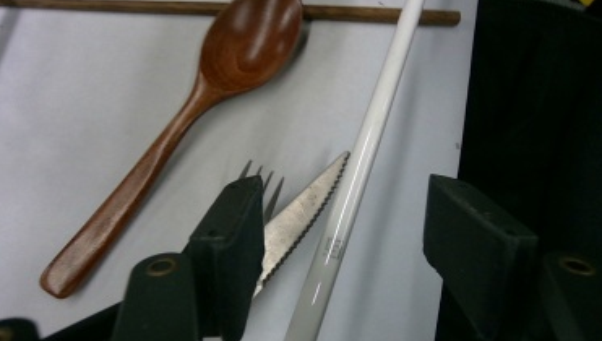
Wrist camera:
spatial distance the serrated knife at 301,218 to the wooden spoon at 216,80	3.1 in
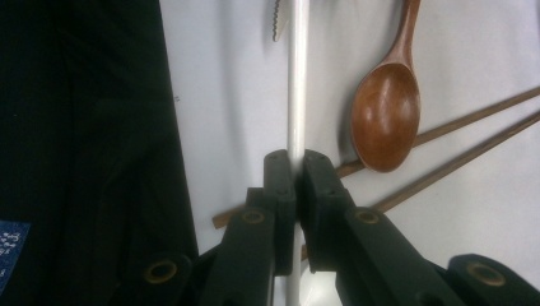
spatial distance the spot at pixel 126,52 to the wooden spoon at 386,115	7.1 in
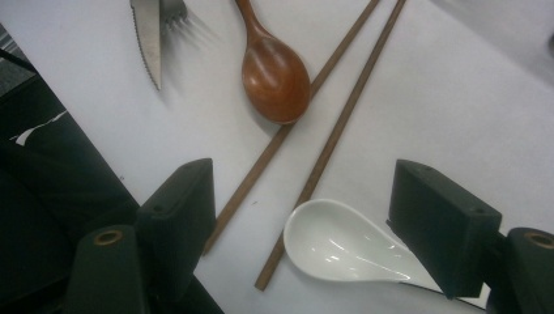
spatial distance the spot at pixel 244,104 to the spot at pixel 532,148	7.1 in
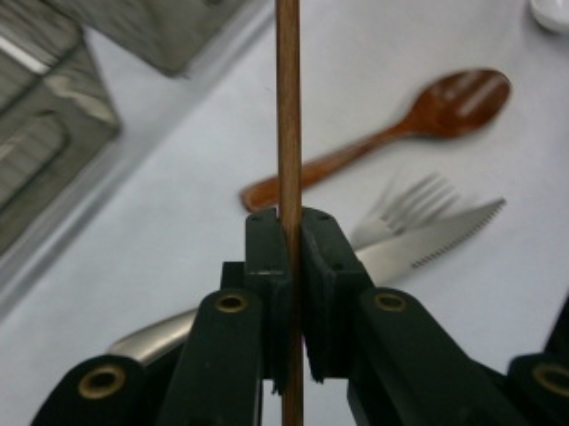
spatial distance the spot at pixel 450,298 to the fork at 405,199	2.4 in
